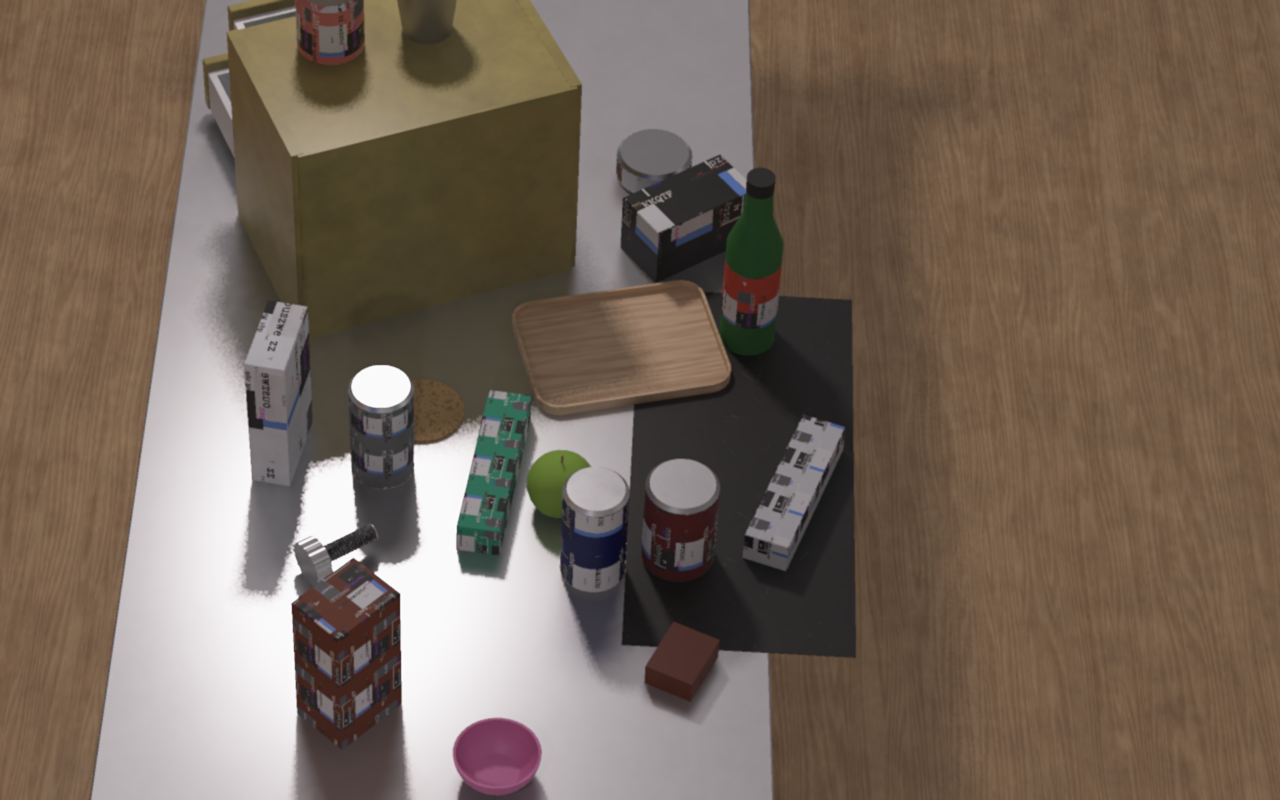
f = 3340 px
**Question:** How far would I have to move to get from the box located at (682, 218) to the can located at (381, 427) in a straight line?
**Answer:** 46cm

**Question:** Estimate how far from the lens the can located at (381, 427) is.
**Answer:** 335cm

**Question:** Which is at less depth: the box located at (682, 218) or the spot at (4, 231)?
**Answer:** The box located at (682, 218)

